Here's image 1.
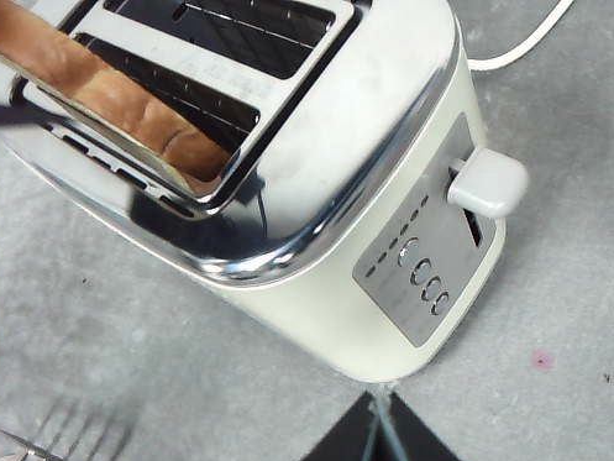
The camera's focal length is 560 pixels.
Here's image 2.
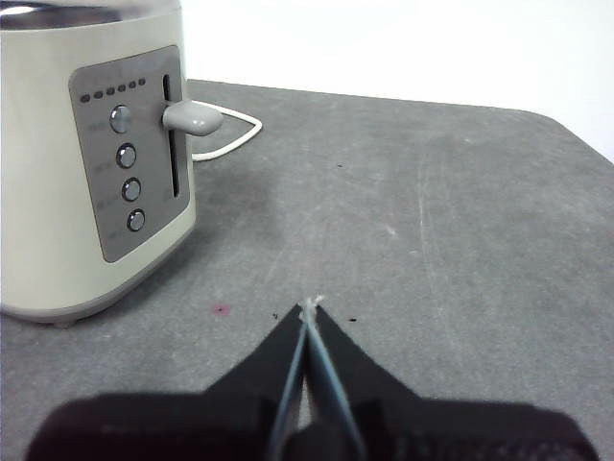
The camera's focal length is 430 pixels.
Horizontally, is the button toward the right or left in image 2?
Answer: Left.
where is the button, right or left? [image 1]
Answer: Right.
